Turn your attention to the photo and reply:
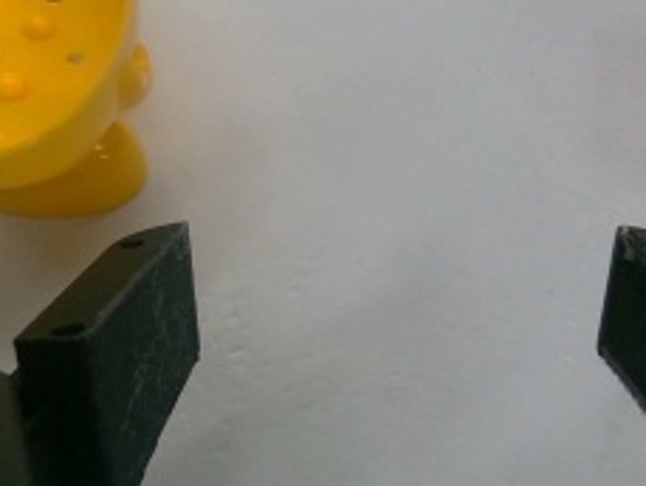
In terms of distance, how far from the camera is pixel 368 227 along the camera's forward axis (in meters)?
0.176

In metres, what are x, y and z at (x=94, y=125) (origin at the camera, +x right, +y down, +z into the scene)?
(-0.046, -0.024, 0.130)

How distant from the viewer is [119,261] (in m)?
0.093

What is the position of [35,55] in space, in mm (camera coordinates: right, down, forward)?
(-72, -47, 162)

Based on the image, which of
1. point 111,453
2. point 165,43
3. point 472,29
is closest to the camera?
point 111,453

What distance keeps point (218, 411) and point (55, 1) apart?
0.118 m

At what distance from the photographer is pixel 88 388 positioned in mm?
74

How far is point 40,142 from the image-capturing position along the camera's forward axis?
0.118 meters

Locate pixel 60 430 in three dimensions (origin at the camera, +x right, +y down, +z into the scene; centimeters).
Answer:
(-3.2, 2.3, 7.5)

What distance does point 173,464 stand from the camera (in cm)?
13.5

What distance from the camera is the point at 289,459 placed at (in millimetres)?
139

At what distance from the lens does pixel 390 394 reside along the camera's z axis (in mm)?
150

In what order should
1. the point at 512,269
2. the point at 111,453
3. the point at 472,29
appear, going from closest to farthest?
the point at 111,453 < the point at 512,269 < the point at 472,29

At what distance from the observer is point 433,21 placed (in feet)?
0.750

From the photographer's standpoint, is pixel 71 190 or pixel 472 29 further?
pixel 472 29

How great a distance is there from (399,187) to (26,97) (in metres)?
0.101

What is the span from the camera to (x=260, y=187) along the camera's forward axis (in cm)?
17.8

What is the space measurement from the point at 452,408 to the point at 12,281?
0.371 ft

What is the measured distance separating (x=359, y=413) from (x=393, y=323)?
26 mm

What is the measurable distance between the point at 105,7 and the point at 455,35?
0.121 meters

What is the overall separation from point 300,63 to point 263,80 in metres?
0.015

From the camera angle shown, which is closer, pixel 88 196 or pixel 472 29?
pixel 88 196
